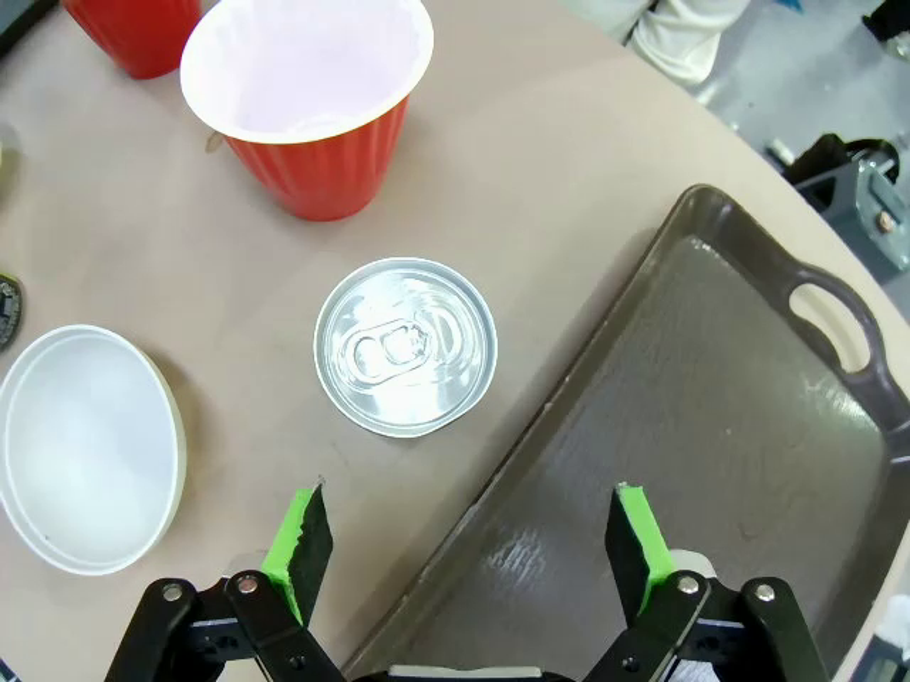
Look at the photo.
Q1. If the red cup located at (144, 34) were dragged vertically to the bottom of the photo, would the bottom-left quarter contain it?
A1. yes

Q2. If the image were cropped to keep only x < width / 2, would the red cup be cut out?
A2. no

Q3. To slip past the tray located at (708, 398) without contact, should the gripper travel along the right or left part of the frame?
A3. left

